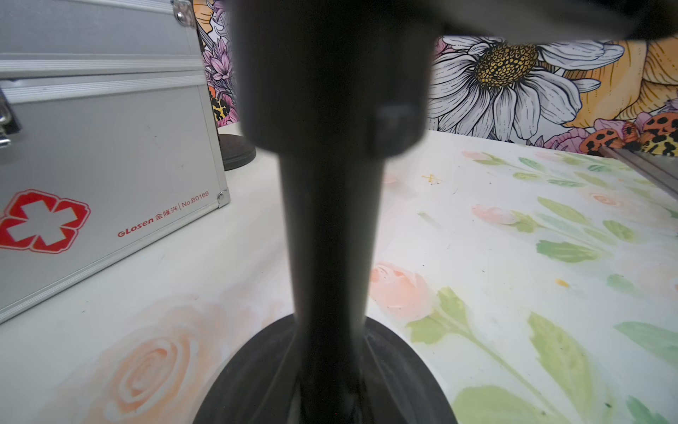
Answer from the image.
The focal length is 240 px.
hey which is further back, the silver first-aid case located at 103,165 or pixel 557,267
Pixel 557,267 is further.
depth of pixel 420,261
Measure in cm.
The camera is 19.7 cm from pixel 420,261.
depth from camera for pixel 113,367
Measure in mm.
126 mm, roughly.
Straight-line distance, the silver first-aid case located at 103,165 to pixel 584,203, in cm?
My estimate is 47.3 cm.
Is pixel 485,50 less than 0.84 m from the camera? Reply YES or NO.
YES
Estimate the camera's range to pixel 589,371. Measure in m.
I'd estimate 0.132 m.
